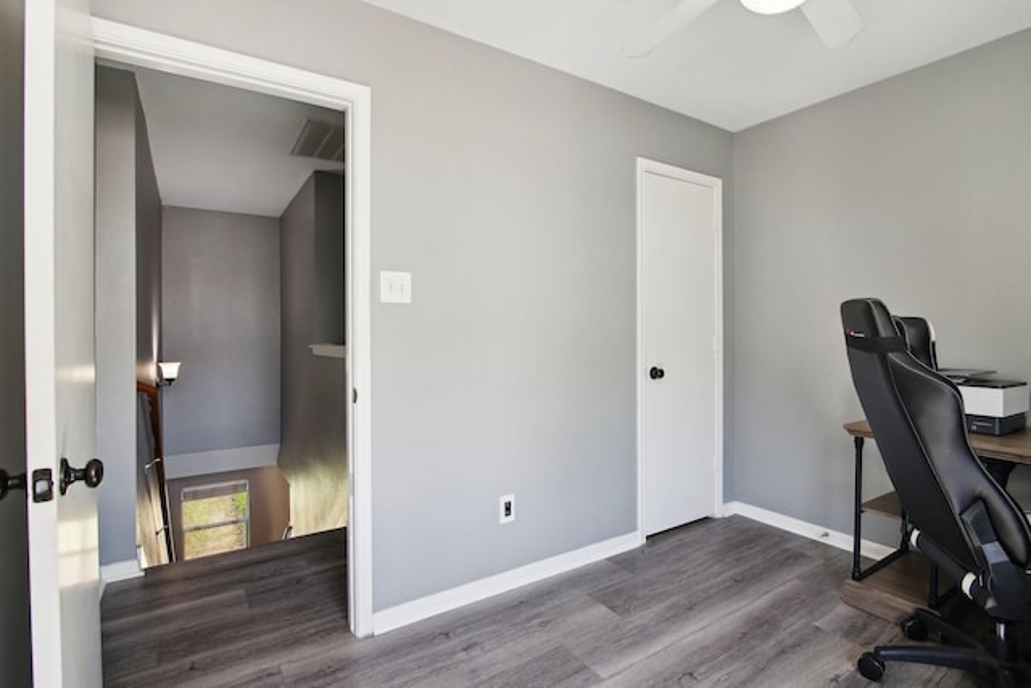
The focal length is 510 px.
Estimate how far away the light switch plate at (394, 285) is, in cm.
204.9
